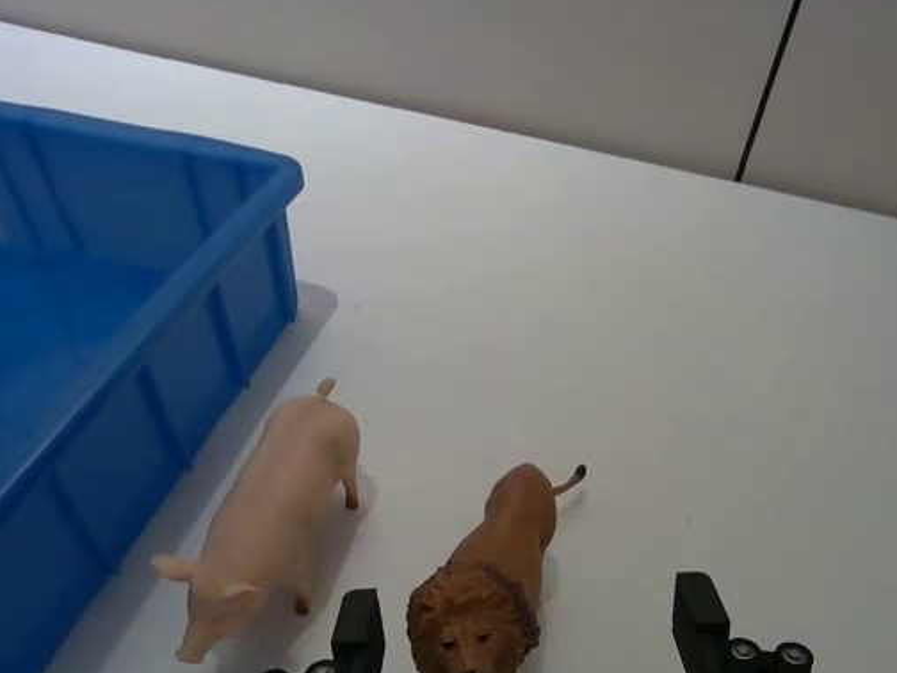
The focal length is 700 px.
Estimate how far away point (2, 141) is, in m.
0.307
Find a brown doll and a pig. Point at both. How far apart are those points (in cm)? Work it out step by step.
Brown doll: pixel (472, 625), depth: about 17.7 cm
Pig: pixel (258, 547), depth: about 20.0 cm
Gap in the image plane: about 6.4 cm
Depth gap = 20.0 - 17.7 = 2.3 cm
Distance = sqrt(gap in the image plane^2 + depth gap^2) = sqrt(6.4^2 + 2.3^2) = 6.8 cm
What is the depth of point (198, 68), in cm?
51.4
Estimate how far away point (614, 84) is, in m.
0.452
